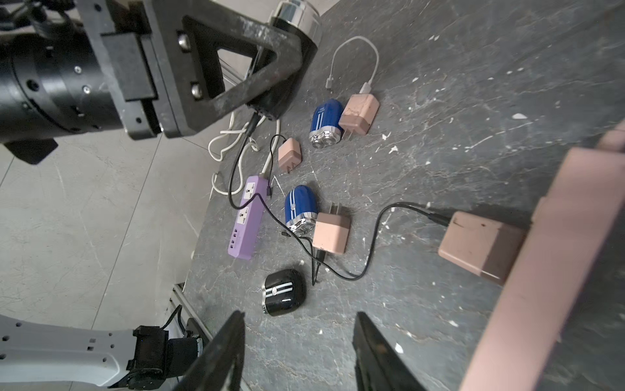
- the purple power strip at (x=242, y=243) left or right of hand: Left.
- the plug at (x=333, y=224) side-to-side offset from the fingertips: Right 3.9 cm.
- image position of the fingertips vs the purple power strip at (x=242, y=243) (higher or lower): Lower.
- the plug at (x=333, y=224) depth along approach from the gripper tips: 17.6 cm.
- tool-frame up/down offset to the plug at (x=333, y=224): Down 7.0 cm.
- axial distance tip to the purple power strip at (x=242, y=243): 28.0 cm.
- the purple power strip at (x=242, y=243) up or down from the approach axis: Down.
